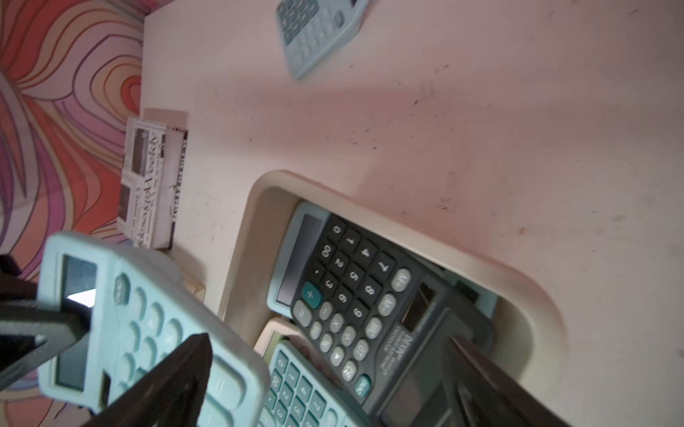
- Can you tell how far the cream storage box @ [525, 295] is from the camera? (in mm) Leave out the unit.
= 114
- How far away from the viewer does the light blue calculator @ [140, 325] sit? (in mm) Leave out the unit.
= 132
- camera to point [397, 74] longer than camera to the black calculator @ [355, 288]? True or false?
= true
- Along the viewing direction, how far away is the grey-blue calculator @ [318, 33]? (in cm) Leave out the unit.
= 32.1
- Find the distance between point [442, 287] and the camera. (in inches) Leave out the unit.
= 6.3
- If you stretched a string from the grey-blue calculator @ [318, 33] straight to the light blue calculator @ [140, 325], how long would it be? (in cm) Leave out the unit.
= 35.2
